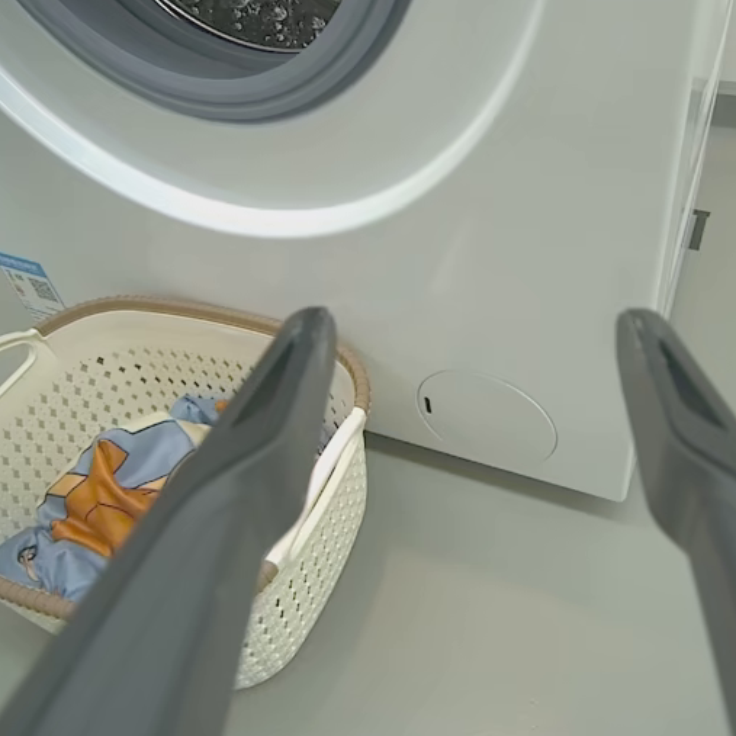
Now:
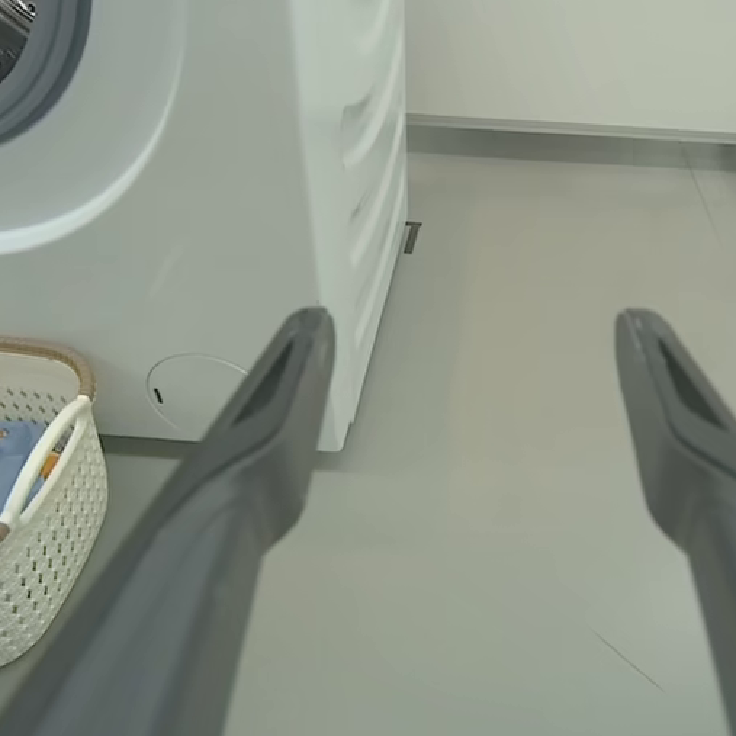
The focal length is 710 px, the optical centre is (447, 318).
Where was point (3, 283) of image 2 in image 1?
[284, 266]
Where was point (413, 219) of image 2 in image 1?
[700, 207]
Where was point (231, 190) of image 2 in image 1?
[565, 193]
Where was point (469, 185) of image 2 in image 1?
out of view
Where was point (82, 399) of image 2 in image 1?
[360, 411]
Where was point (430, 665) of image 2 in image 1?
out of view
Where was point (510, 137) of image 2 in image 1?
out of view
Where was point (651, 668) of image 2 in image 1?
out of view
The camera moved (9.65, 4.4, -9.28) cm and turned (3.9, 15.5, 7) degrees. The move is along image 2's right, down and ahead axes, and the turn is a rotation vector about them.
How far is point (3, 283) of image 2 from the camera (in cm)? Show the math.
Same point in image 1: (284, 266)
Lens distortion: small
Corrected for the turn = (284, 266) rotated by (-3.9, -15.5, -7) degrees = (61, 347)
Disparity in y = 347 - 283 = 64 px
Pixels from centre = 347 - 318 = 29 px
Depth = (focal length · move down - pixels from centre · move ahead) / disparity = (710 · 4.4 - 29 · (-9.28)) / 64 = (3124 - (-269.12)) / 64 = 3393.12 / 64 = 53.0 cm
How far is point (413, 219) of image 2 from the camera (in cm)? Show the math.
Same point in image 1: (700, 207)
Lens distortion: small
Corrected for the turn = (700, 207) rotated by (-3.9, -15.5, -7) degrees = (486, 244)
Disparity in x = 486 - 413 = 73 px
Pixels from centre = 486 - 447 = 39 px
Depth = (focal length · move right - pixels from centre · move ahead) / disparity = (710 · 9.65 - 39 · (-9.28)) / 73 = (6851.5 - (-361.92)) / 73 = 7213.42 / 73 = 98.8 cm
